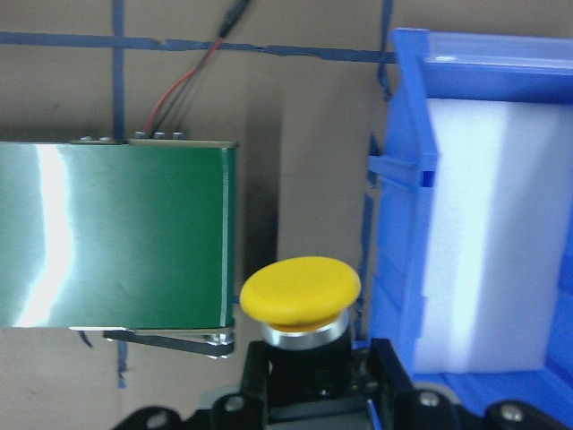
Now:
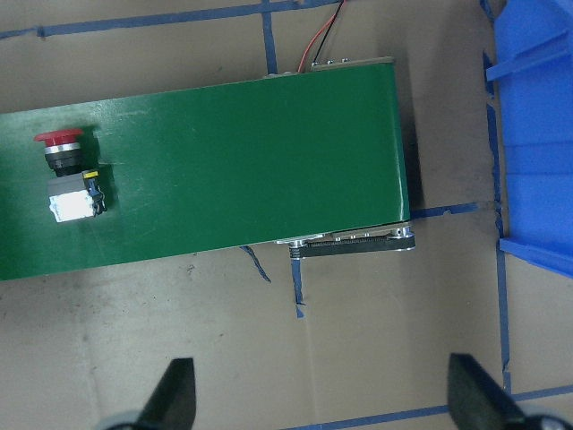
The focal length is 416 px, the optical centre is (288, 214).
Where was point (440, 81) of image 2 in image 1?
[315, 160]
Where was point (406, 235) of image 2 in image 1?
[223, 341]
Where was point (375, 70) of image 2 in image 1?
[210, 153]
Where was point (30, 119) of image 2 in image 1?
out of view
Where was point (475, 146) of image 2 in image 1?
[345, 238]
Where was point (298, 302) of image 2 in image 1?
[121, 372]
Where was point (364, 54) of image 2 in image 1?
[231, 115]
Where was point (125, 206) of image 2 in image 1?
out of view
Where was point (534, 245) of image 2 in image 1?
hidden
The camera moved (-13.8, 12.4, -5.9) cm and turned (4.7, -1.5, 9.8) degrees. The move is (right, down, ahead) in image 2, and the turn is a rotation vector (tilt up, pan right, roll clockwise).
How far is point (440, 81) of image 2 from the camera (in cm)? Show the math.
Same point in image 1: (315, 160)
Lens distortion: small
With the camera's turn undone = (315, 160) rotated by (-4.7, 1.5, -9.8) degrees = (319, 189)
Shift in x = 319 - 440 = -121 px
Pixels from centre = 319 - 288 = 31 px
Depth = (focal length × move right - pixels from centre × move ahead) / shift = (416 × (-13.8) - 31 × (-5.9)) / (-121) = (-5740.8 - (-182.9)) / (-121) = -5557.9 / (-121) = 45.9 cm
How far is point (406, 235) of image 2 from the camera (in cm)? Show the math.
Same point in image 1: (223, 341)
Lens distortion: small
With the camera's turn undone = (223, 341) rotated by (-4.7, 1.5, -9.8) degrees = (258, 387)
Shift in y = 387 - 235 = 152 px
Pixels from centre = 387 - 214 = 173 px
Depth = (focal length × move down - pixels from centre × move ahead) / shift = (416 × 12.4 - 173 × (-5.9)) / 152 = (5158.4 - (-1020.7)) / 152 = 6179.1 / 152 = 40.7 cm
